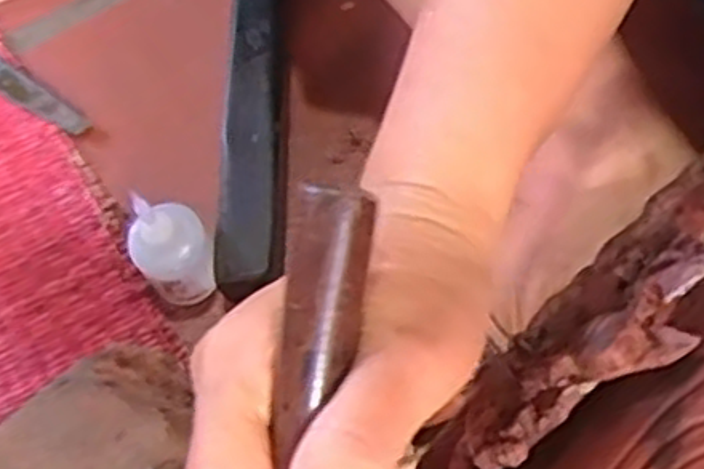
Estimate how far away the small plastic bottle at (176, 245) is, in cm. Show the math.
Opposite edges: (175, 202), (175, 307)
Actual size ≈ 4.9 cm
Size in the image = 307 − 202 = 105 px
Focal length ≈ 960 px
Depth = focal length × actual size ÷ size in the image = 960 × 4.9 ÷ 105 = 44.8 cm
